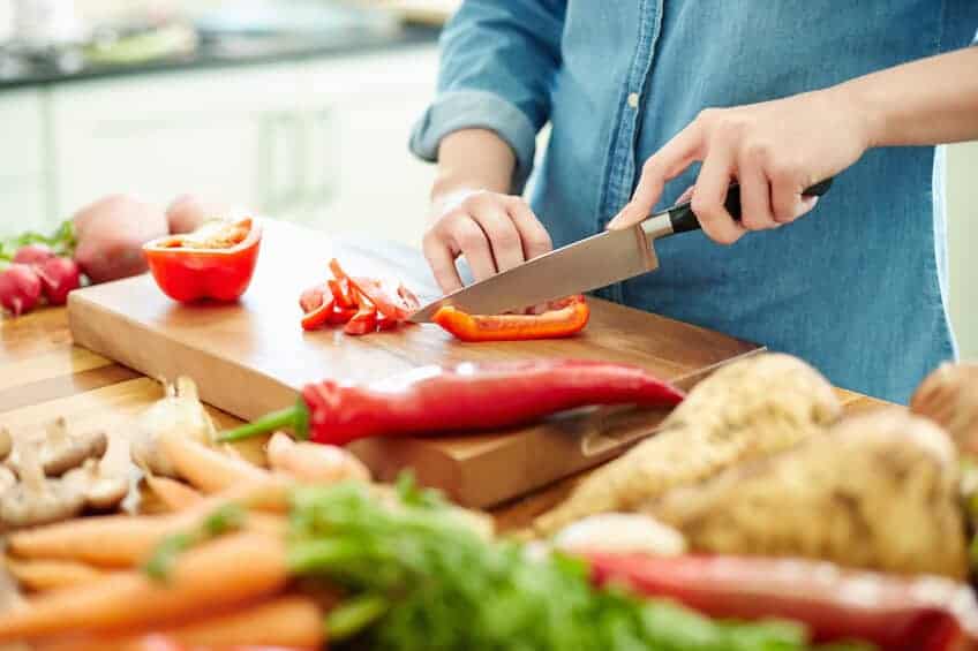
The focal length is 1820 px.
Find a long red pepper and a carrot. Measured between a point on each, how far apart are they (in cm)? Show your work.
Long red pepper: pixel (459, 398), depth: about 95.5 cm
Carrot: pixel (132, 531), depth: about 82.8 cm
Offset across the image: about 15.8 cm
Depth offset = 95.5 - 82.8 = 12.7 cm
Total distance = sqrt(offset across the image^2 + depth offset^2) = sqrt(15.8^2 + 12.7^2) = 20.3 cm
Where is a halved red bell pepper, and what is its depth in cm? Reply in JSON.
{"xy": [517, 324], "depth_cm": 113.6}
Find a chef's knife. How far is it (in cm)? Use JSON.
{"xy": [582, 265], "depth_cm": 112.3}
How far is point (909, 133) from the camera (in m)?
1.069
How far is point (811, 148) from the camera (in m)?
1.033
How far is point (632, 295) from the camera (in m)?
1.283
